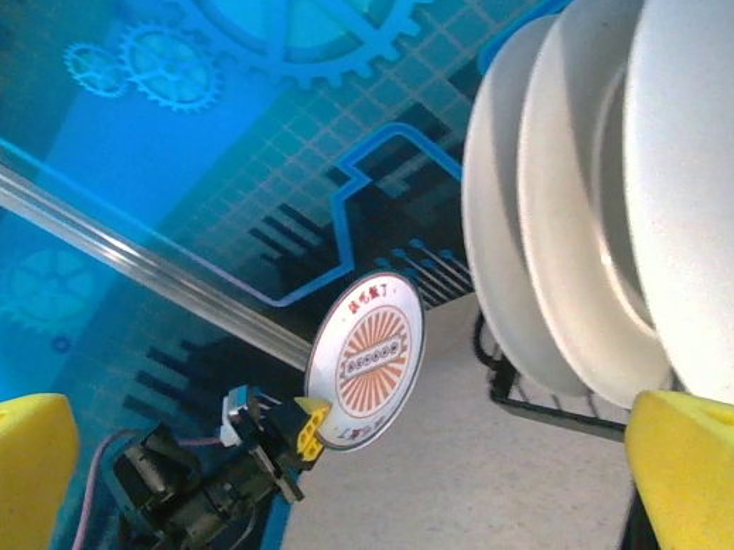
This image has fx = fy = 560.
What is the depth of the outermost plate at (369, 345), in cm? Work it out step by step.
Real size ≈ 19.7 cm
Opposite edges: (336, 448), (394, 273)
Size in pixels = √((394 - 336)² + (448 - 273)²) = 184 px
Depth = focal length × real size / size in pixels = 560 × 19.7 / 184 = 60.0 cm
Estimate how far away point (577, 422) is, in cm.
28.1
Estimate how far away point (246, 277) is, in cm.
94.4
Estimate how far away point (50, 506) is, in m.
0.087
